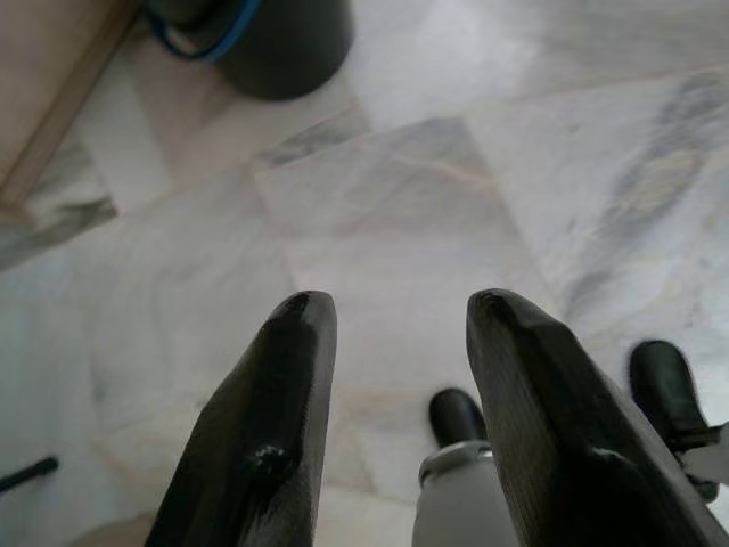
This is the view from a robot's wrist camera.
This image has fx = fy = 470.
In camera coordinates, pixel 573,344 has a depth of sixty-nine millimetres.
In camera coordinates, pixel 188,369 has a depth of seven hundred twenty-three millimetres.
In camera coordinates, pixel 415,317 has a depth of six hundred forty-five millimetres.
